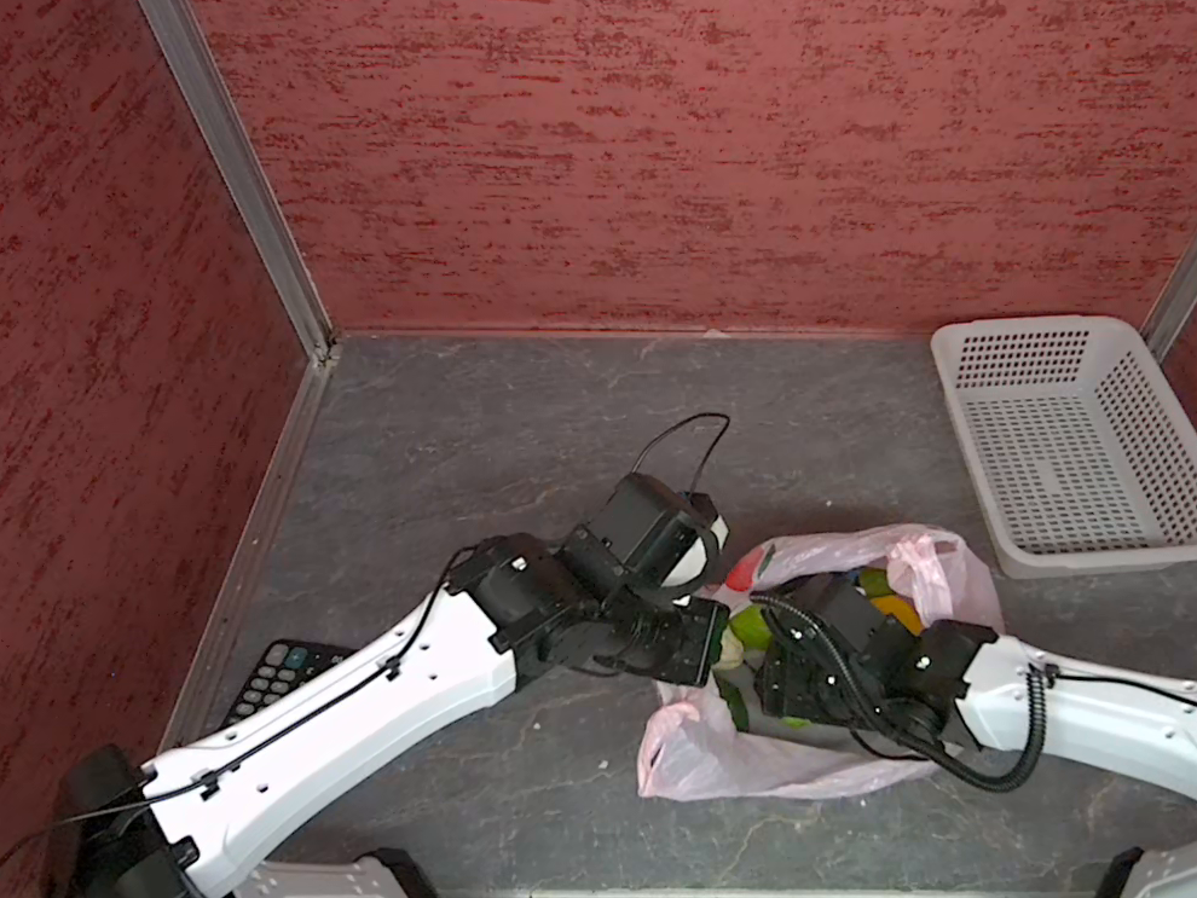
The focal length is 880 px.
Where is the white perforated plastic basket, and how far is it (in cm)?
(1076, 442), 112.2 cm
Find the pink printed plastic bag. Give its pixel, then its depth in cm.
(694, 746), 67.1 cm
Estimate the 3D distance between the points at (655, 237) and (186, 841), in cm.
86.8
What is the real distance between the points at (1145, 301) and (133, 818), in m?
1.27
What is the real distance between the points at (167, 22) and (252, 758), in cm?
81.4
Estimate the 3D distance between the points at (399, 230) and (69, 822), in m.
0.84
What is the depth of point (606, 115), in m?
1.00
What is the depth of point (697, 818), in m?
0.83
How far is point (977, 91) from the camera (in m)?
0.98
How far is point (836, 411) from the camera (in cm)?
116.2
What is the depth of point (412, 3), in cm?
90.6
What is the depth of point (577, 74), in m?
0.96
